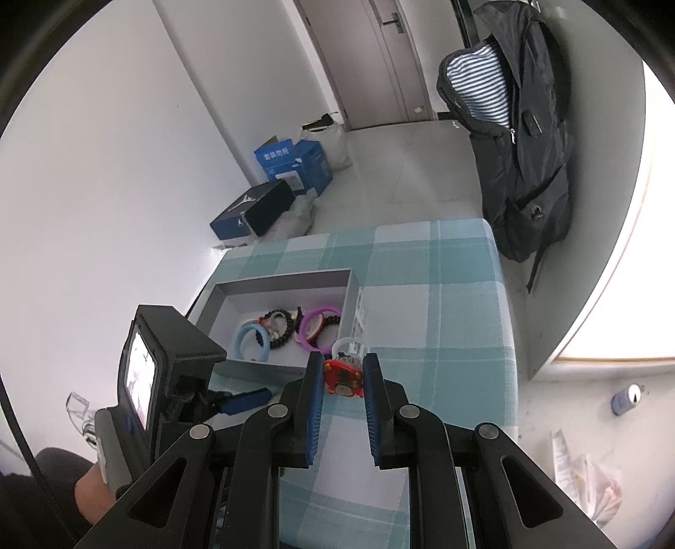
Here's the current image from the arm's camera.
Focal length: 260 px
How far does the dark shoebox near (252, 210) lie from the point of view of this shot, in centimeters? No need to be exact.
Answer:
About 100 cm
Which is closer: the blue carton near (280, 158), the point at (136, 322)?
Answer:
The point at (136, 322)
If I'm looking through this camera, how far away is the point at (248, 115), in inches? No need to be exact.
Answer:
About 47 in
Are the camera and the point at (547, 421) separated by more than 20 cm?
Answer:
Yes
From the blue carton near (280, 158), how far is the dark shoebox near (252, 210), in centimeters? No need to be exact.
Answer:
About 47 cm
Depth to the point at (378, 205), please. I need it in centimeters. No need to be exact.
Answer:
About 119 cm
